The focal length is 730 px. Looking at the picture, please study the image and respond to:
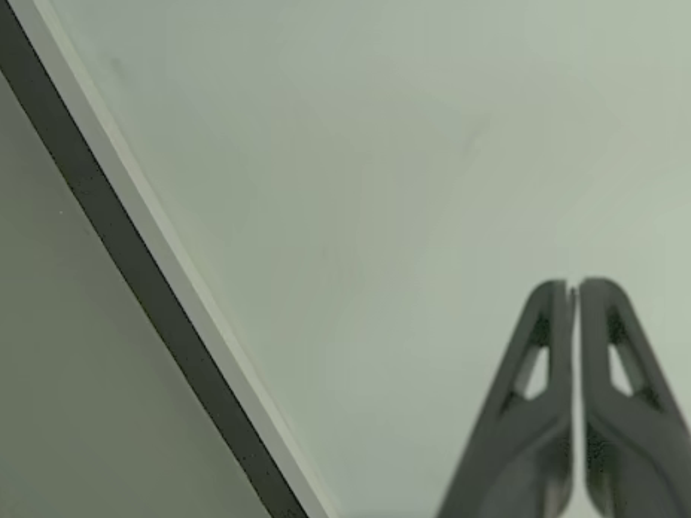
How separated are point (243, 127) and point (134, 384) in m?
0.265

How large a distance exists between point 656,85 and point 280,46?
296 millimetres

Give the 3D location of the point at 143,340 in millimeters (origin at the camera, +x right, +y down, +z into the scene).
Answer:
(-183, 76, 761)

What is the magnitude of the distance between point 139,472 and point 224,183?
272 mm

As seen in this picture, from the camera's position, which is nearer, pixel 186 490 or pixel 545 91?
pixel 545 91

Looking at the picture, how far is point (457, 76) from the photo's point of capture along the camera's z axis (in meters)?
0.562

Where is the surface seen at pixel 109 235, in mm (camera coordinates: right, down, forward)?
(-207, -22, 742)

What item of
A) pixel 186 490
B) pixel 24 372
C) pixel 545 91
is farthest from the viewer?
pixel 186 490

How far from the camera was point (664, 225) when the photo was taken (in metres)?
0.560

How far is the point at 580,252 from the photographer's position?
0.597 m

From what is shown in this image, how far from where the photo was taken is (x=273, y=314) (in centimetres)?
73.7

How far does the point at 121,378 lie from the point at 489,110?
16.30 inches

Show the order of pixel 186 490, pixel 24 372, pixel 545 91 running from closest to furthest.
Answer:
pixel 545 91, pixel 24 372, pixel 186 490

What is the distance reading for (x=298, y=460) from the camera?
81.3 cm

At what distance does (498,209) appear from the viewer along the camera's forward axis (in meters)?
0.604

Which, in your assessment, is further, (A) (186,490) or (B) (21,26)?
(A) (186,490)

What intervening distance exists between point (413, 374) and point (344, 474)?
6.53 inches

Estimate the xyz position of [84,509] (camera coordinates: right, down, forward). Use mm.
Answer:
(-206, 205, 668)

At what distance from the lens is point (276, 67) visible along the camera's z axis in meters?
0.612

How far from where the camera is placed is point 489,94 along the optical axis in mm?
560

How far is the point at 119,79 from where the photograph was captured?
664 millimetres

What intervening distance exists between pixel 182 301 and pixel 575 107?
1.356 feet

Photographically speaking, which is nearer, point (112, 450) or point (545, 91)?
point (545, 91)
